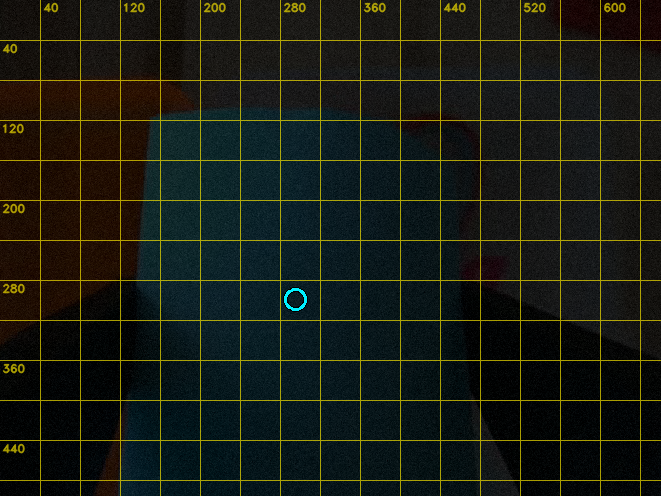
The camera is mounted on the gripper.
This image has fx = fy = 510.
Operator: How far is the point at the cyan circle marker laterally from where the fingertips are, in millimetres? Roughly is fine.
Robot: 4 mm to the left
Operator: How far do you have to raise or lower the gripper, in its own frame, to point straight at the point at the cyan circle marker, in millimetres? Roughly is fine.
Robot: 14 mm up
